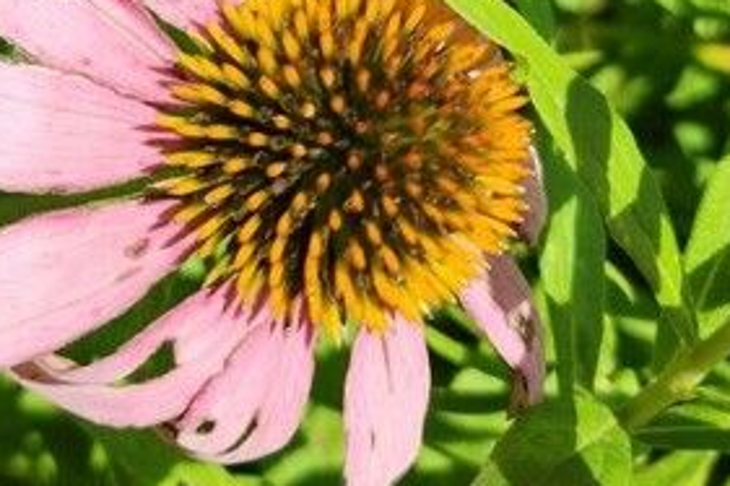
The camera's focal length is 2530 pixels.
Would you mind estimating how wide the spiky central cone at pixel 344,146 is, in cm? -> 3.2 centimeters.
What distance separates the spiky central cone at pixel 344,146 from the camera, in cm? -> 22.7 centimeters.
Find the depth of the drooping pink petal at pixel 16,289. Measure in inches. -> 8.5 inches.
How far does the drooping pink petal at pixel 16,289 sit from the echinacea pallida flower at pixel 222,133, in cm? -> 2.3 centimeters.
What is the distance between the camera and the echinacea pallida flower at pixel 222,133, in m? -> 0.225 meters.
